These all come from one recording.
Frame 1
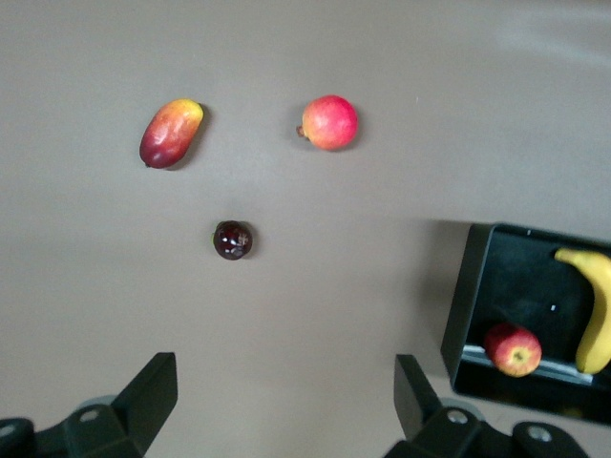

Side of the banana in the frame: right.
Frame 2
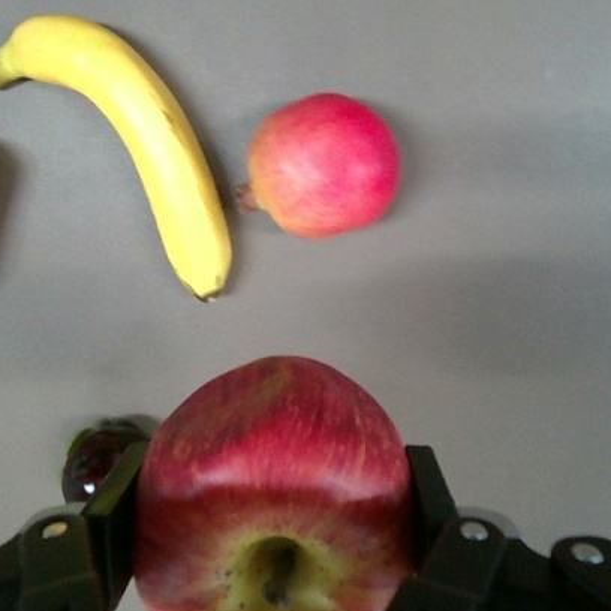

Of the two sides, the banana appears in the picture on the left.
